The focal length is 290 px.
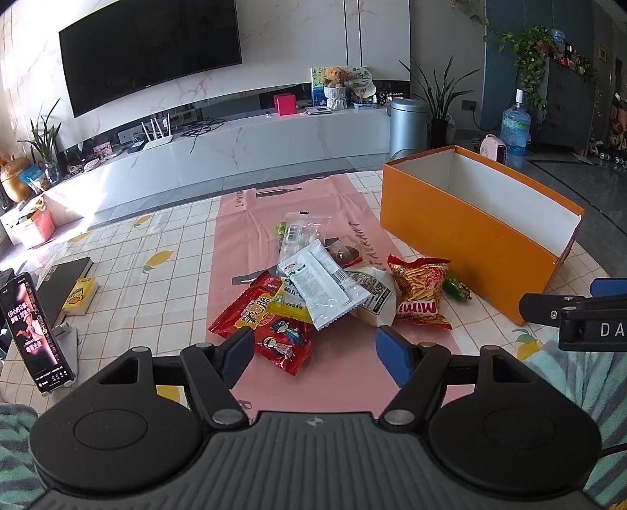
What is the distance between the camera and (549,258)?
0.787 feet

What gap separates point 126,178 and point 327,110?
1.36 metres

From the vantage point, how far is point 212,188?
161.9cm

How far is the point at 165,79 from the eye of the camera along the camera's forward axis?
4.385 feet

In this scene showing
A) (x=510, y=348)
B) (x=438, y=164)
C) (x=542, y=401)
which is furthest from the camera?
(x=438, y=164)

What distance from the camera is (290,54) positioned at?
4.933 ft

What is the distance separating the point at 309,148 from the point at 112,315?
159.7cm

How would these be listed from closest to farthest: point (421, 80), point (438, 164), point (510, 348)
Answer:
point (510, 348) < point (438, 164) < point (421, 80)

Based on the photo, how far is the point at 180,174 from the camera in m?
1.62

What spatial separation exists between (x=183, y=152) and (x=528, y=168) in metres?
2.41

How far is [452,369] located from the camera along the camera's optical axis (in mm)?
87

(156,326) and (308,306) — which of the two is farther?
(156,326)

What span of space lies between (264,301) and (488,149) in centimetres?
184.9

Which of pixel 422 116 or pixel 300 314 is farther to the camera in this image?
pixel 422 116

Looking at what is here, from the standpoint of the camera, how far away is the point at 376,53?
1.58 meters

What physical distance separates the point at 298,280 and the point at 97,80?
78.22 inches

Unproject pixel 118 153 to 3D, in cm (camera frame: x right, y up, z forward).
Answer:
(-132.3, 73.8, 152.8)

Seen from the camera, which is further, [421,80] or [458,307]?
[421,80]

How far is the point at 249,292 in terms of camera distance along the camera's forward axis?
1.192 feet

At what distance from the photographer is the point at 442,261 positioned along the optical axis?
1.064 ft

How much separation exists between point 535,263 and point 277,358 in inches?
11.91

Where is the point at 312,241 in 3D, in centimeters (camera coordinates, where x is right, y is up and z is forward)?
(-0.3, 3.0, 38.8)

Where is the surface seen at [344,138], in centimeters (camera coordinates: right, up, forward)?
(18.8, 79.3, 171.8)
